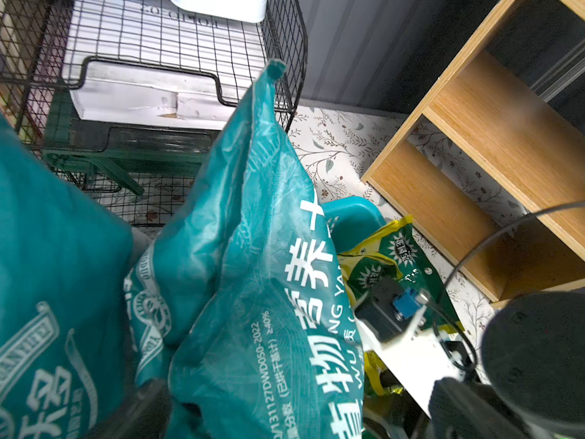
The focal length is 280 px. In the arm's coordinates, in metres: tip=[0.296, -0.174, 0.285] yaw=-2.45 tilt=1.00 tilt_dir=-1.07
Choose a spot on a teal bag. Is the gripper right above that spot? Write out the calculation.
Teal bag: pixel (264, 270)
Where the gripper would land: (271, 393)
Error right in the picture ≈ -0.005 m
Error up in the picture ≈ 0.058 m
Picture right, in the arm's axes = (cos(yaw), sin(yaw)) = (cos(-2.45), sin(-2.45)) = (-0.770, -0.638)
Picture up, in the arm's axes = (-sin(yaw), cos(yaw)) = (0.638, -0.770)
Move = error right × picture right + error up × picture up = -0.005 × (-0.770, -0.638) + 0.058 × (0.638, -0.770) = (0.041, -0.041) m
New position = tip + move = (0.296, -0.174) + (0.041, -0.041) = (0.337, -0.215) m
Distance to move = √(0.041² + (-0.041)²) = 0.058 m
Lined up (within 0.02 m)? 0.058 ≥ 0.02, so no
